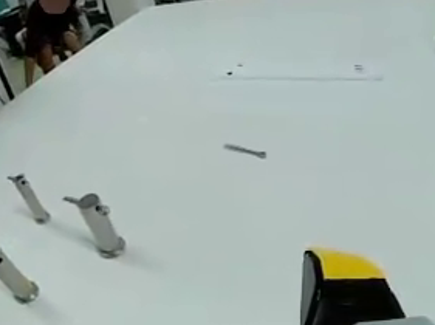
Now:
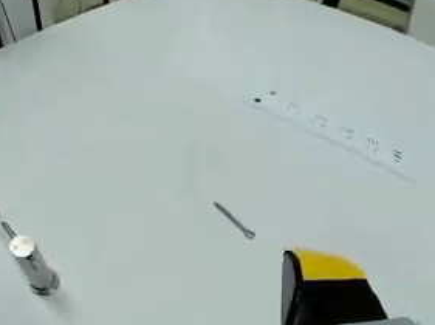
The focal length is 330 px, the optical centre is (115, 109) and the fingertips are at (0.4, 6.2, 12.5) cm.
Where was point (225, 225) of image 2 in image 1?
[239, 157]
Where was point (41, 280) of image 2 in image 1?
[108, 243]
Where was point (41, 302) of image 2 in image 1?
[111, 261]
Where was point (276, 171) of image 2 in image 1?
[264, 111]
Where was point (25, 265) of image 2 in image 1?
[94, 220]
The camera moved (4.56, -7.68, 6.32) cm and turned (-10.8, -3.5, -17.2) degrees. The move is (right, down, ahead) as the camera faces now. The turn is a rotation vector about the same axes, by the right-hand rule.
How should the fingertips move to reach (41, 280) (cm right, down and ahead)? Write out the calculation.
Match in image 1: (108, 243)
Lens distortion: too large to triangulate
Depth ~ 22.7 cm
Right of the camera ~ -5.8 cm
Down from the camera ~ 13.3 cm
Offset = (right, down, depth) - fingertips = (-5.8, 13.3, 22.7) - (0.4, 6.2, 12.5) = (-6.2, 7.1, 10.2) cm
Would the fingertips close on that exact spot? no
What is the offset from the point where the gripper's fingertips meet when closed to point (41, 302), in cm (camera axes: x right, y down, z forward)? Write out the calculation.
Match in image 1: (111, 261)
Lens distortion: too large to triangulate
Depth ~ 22.9 cm
Right of the camera ~ -6.1 cm
Down from the camera ~ 15.6 cm
Offset = (right, down, depth) - fingertips = (-6.1, 15.6, 22.9) - (0.4, 6.2, 12.5) = (-6.5, 9.4, 10.4) cm
Would the fingertips close on that exact spot? no
